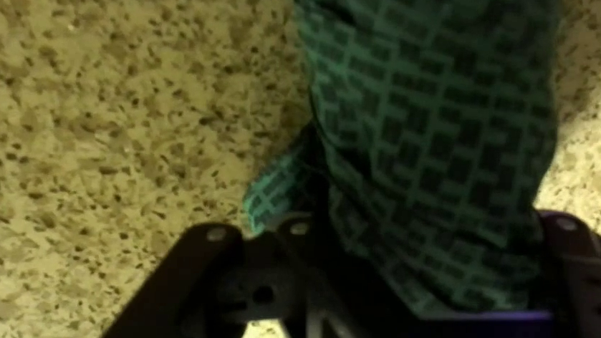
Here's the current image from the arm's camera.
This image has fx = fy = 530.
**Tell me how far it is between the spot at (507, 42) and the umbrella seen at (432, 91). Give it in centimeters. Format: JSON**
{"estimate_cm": 1.6}

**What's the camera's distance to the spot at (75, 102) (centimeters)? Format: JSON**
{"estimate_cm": 14.6}

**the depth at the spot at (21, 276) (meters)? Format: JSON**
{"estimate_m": 0.163}

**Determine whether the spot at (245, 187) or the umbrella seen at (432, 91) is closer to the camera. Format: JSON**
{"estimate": "umbrella seen at (432, 91)"}

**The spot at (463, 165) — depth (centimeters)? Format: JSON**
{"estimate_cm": 10.5}

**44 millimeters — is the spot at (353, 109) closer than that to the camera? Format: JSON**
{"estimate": false}

